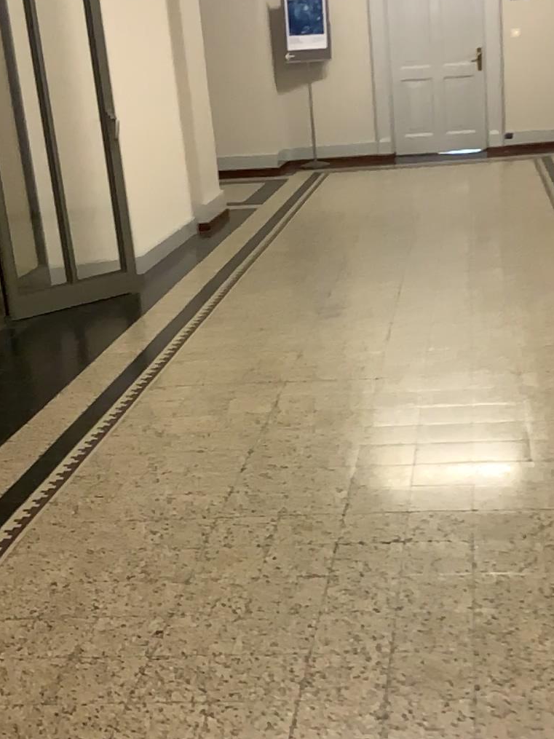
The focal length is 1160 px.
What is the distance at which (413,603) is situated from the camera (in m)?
3.03

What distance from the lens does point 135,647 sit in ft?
9.70

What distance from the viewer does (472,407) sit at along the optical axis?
4391 mm

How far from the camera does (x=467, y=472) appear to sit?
12.5ft

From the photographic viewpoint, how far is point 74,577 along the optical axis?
11.1 ft

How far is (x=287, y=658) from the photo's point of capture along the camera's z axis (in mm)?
2832

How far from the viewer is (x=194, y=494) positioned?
12.7ft

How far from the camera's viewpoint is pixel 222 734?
255 cm
